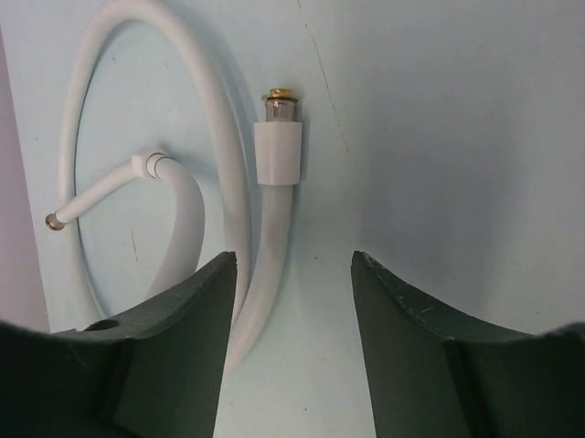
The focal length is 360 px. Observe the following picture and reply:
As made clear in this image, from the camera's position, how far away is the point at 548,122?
112 millimetres

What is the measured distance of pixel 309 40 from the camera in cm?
16.4

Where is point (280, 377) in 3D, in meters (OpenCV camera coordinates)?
(-0.009, 0.086, 0.197)

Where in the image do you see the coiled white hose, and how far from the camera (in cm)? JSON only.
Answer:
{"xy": [260, 274], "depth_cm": 18.5}

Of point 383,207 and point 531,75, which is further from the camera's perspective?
point 383,207

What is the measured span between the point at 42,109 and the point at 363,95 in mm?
379

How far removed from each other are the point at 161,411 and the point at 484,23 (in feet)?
0.487

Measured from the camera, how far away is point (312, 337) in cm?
18.0

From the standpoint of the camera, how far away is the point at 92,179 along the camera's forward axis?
1.043 ft

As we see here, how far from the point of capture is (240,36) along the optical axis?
0.624ft

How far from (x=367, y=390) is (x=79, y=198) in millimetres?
293

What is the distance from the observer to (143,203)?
0.268 m

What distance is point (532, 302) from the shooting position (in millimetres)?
120

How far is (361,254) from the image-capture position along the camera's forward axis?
142mm

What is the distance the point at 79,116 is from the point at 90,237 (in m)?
0.112

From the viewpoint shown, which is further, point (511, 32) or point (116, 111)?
point (116, 111)

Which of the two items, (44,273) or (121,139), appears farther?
(44,273)

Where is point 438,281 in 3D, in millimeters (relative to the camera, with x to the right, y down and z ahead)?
(55, 23, 138)
